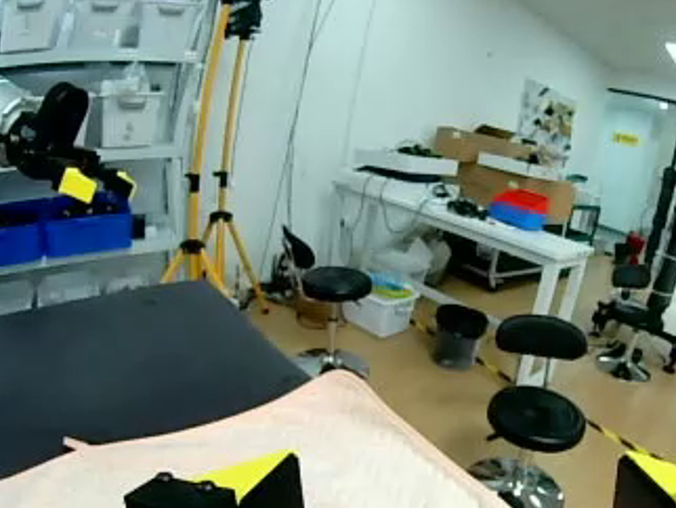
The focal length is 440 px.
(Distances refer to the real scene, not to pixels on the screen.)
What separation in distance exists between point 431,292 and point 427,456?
7.366 ft

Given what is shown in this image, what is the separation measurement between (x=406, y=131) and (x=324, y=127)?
617 millimetres

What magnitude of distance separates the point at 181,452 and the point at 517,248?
4.993 feet

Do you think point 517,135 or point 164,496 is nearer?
point 164,496

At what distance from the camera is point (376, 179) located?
2.361m

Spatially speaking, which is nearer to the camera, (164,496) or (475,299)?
(164,496)

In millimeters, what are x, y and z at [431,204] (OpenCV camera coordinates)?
(442, -241, 2094)

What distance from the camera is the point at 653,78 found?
137.29 inches

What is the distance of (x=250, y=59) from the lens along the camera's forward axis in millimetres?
2205

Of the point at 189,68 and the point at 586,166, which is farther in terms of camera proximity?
the point at 586,166

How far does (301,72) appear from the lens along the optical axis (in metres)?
2.382

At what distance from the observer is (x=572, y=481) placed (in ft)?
4.013

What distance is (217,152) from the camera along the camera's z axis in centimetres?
215.2

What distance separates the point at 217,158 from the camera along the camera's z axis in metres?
2.160

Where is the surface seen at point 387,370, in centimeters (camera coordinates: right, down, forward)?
(21.6, 52.8, 196.2)

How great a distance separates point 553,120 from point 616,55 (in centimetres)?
99.8

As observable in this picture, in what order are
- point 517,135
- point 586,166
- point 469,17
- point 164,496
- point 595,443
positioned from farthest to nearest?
point 586,166 → point 517,135 → point 469,17 → point 595,443 → point 164,496

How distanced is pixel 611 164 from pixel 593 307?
6.858 ft

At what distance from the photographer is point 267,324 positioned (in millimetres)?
2316

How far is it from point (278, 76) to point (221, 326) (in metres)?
1.916

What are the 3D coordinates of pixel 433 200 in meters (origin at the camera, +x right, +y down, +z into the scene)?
(0.462, -0.267, 2.138)

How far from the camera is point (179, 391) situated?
0.559 meters

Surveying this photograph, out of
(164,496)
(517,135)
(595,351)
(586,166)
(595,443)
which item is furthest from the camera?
(586,166)
